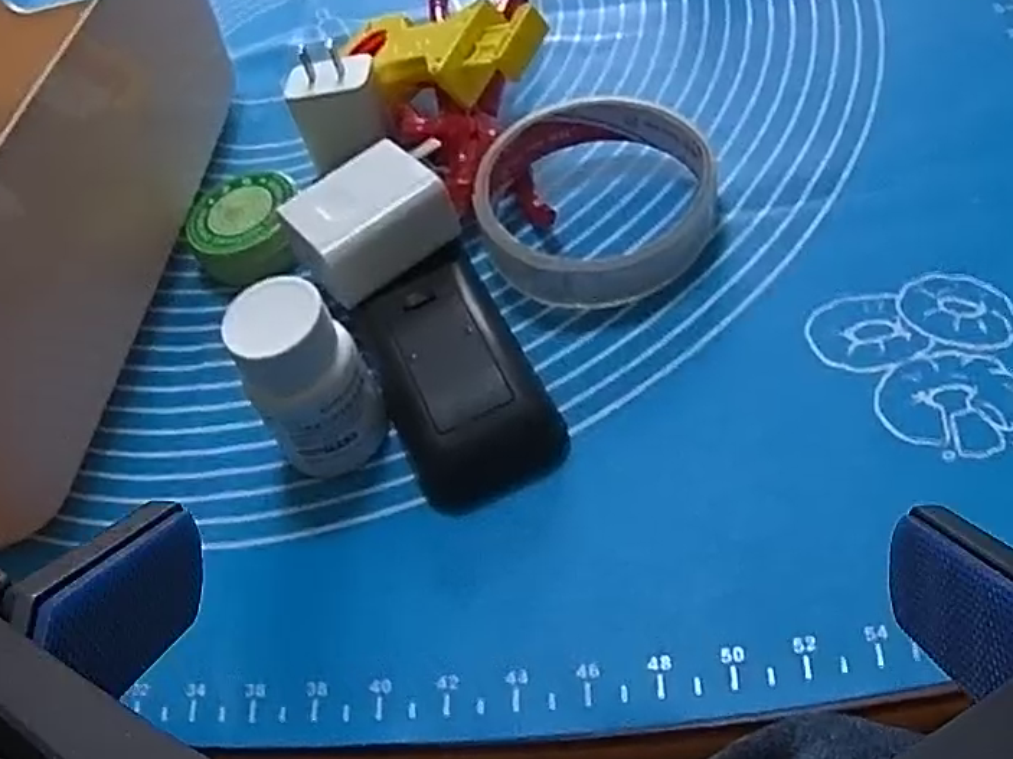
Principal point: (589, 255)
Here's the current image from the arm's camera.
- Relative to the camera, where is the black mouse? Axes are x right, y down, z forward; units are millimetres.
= (-29, 39, 327)
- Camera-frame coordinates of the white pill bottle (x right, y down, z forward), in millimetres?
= (-77, 27, 304)
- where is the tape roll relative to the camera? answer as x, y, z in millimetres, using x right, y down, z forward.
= (14, -25, 407)
